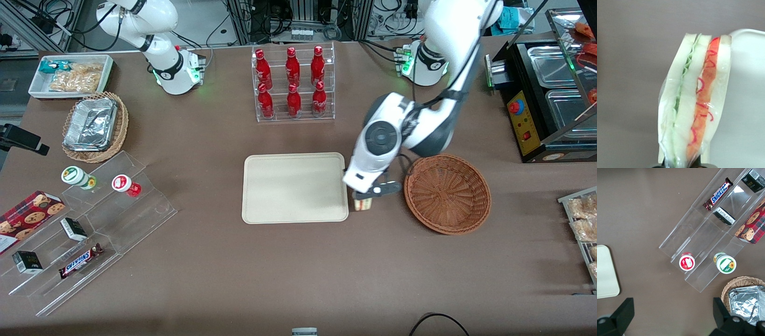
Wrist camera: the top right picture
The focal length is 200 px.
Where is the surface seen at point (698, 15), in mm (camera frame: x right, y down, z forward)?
(25, -95, 278)

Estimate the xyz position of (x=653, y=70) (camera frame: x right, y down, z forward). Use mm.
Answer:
(-42, -21, 308)

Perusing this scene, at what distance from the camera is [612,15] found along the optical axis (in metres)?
0.298

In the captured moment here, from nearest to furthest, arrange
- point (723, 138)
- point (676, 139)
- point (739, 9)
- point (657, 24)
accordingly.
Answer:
point (676, 139), point (739, 9), point (657, 24), point (723, 138)

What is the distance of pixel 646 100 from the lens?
0.322 m

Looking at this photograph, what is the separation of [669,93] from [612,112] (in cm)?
22.5

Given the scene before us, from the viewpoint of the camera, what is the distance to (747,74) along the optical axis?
0.283 m

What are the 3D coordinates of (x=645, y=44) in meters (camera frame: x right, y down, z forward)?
(-0.052, -0.058, 0.300)

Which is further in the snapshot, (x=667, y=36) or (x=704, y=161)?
(x=667, y=36)

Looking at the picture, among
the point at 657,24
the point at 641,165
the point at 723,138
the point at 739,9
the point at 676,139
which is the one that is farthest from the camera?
the point at 641,165

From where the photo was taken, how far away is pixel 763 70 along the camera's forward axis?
0.908 ft

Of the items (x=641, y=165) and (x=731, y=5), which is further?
(x=641, y=165)

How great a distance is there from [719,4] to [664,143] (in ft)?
0.706

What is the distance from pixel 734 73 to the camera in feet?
0.937

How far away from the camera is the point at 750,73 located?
281 millimetres

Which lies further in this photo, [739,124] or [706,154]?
[739,124]

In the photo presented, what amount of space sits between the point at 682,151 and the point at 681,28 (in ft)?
0.667

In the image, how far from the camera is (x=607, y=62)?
316 mm

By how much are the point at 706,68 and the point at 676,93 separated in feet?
0.105

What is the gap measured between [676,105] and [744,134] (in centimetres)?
21.0

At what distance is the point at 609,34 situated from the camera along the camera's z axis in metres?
0.305

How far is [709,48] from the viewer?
0.166 metres

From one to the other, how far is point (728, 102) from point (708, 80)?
0.161 meters
